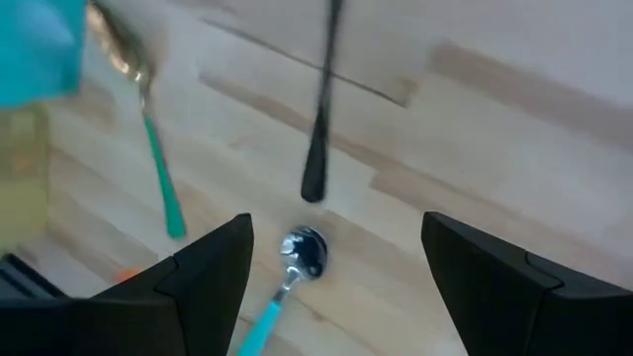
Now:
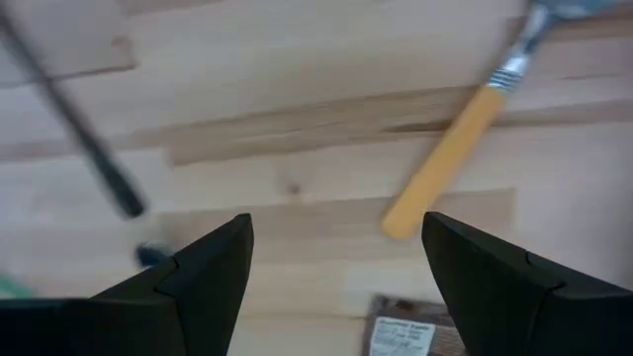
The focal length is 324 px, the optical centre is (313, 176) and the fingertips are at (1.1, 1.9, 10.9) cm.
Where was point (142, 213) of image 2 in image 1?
[316, 202]
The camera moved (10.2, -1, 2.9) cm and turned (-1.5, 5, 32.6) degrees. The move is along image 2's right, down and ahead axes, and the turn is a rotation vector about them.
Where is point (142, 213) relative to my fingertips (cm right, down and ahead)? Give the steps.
Match in image 1: (316, 202)
Lens distortion: small
Corrected for the turn = (316, 202) rotated by (1.5, -5, -32.6) degrees = (300, 196)
Disparity in x = 300 − 142 = 158 px
Pixels from centre = 300 − 313 = -13 px
Depth = (focal length × move right − pixels from centre × move ahead) / disparity = (324 × 10.2 − (-13) × 2.9) / 158 = (3304.8 − (-37.7)) / 158 = 3342.5 / 158 = 21.2 cm
Right of the camera = (x − centre x) × depth / focal length = (142 − 313) × 21.2 / 324 = -11.2 cm
Down from the camera = (y − centre y) × depth / focal length = (213 − 176) × 21.2 / 324 = 2.4 cm
From the fingertips = (right, down, depth) − fingertips = (-11.2, 2.4, 21.2) − (1.1, 1.9, 10.9) = (-12.3, 0.5, 10.3) cm
Between the fingers? no
